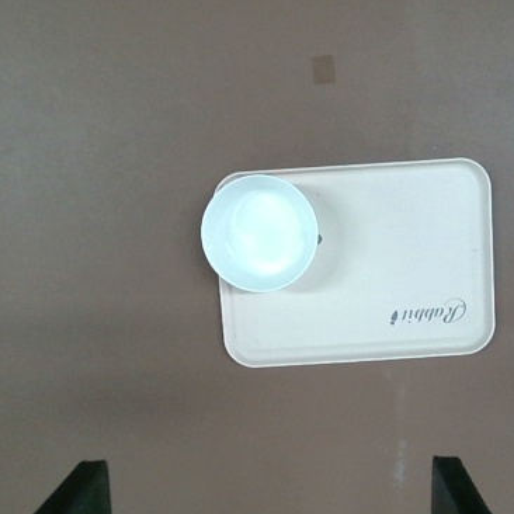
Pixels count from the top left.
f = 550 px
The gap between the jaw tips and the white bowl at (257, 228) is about 17.2 in.
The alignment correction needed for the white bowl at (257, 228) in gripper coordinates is 1.7 in to the left and 2.5 in up.
